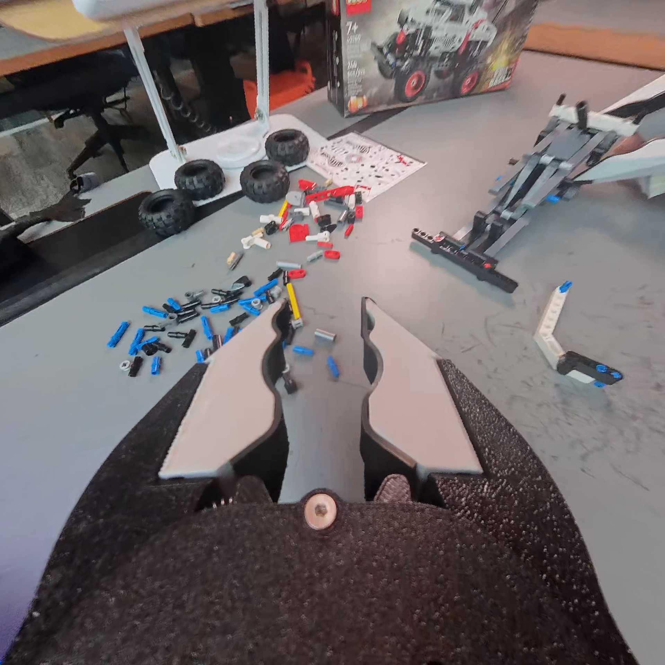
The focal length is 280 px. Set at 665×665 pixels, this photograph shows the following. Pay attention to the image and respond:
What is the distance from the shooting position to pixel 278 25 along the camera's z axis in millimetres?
1429

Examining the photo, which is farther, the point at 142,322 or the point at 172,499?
the point at 142,322

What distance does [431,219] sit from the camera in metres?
0.287

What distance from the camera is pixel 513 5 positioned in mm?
358

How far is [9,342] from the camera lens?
0.791 ft

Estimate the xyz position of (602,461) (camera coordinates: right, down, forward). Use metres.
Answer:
(0.155, 0.074, 0.161)

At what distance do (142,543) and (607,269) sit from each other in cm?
33.6

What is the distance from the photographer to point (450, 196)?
306mm

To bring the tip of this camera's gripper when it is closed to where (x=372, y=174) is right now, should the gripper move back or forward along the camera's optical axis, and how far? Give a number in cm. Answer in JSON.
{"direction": "forward", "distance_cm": 18.9}

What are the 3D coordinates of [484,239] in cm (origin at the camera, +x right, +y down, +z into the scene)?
(14.0, -8.5, 25.7)

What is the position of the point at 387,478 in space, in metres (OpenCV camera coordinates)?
(0.012, 0.032, 0.061)

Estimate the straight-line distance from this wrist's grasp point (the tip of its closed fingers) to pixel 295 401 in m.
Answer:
0.080

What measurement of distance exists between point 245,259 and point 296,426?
17.5 centimetres

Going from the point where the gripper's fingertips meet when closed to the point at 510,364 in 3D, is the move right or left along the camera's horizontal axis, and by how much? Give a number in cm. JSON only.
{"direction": "right", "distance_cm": 12.5}

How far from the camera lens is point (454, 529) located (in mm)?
49

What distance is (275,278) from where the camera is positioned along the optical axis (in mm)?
255

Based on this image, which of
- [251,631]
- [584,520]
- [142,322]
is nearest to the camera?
[251,631]

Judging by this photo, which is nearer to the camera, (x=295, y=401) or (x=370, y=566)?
(x=370, y=566)

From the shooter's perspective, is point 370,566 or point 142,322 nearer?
point 370,566

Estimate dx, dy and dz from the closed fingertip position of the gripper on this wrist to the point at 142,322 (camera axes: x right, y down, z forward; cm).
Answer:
(-16.5, 0.6, 9.0)

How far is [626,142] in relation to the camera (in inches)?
11.14

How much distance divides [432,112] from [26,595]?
624 millimetres

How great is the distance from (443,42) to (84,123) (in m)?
3.225

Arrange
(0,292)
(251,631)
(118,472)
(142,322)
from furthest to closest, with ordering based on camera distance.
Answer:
(0,292) → (142,322) → (118,472) → (251,631)

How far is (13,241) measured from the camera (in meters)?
0.287

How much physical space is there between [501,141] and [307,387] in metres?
0.401

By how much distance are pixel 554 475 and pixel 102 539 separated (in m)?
0.205
